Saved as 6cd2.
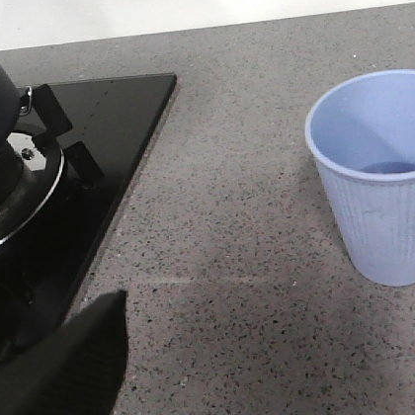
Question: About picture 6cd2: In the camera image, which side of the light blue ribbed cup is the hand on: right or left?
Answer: left

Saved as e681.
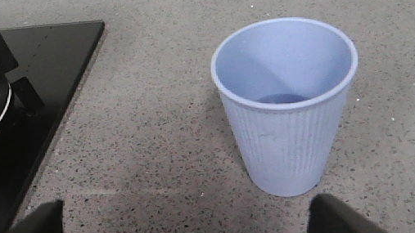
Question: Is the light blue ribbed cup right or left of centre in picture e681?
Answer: right

